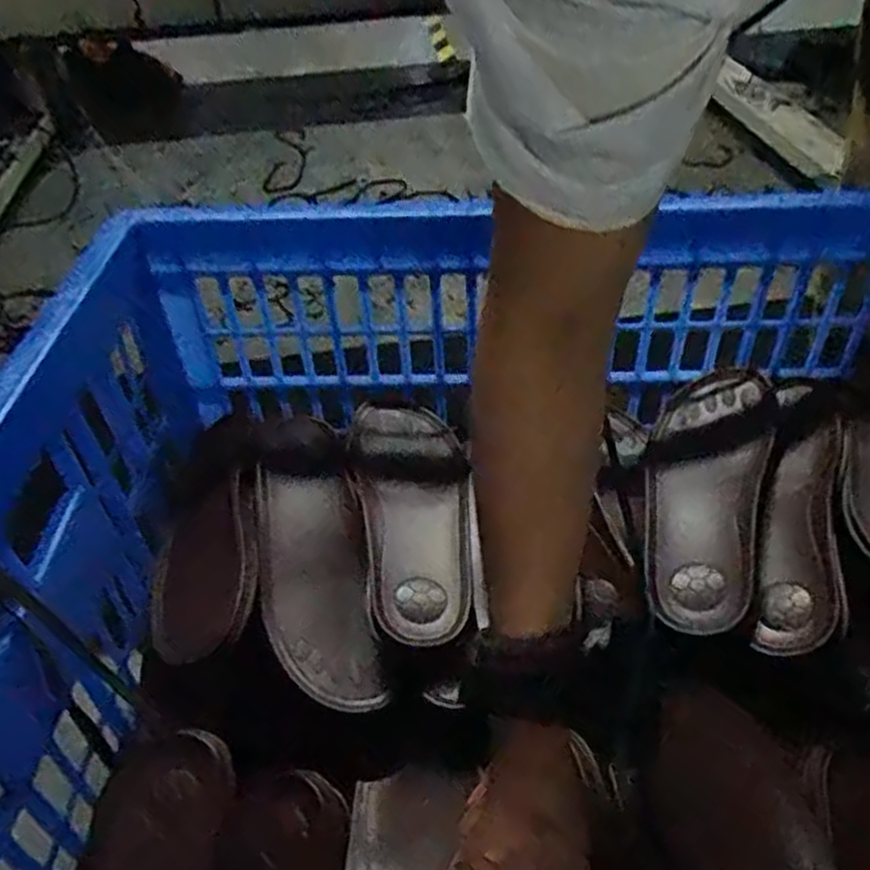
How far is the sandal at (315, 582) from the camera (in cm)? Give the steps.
Edge pixels: (287, 417), (334, 710)
Actual size ≈ 24.2 cm
Apparent size = sqrt((334 - 287)^2 + (710 - 417)^2) = 297 px
Focal length ≈ 770 px
Depth = focal length * actual size / apparent size = 770 * 24.2 / 297 = 62.7 cm
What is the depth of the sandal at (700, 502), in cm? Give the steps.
Edge pixels: (720, 371), (684, 633)
Actual size ≈ 20.9 cm
Apparent size = sqrt((720 - 684)^2 + (633 - 371)^2) = 264 px
Depth = focal length * actual size / apparent size = 770 * 20.9 / 264 = 61.0 cm
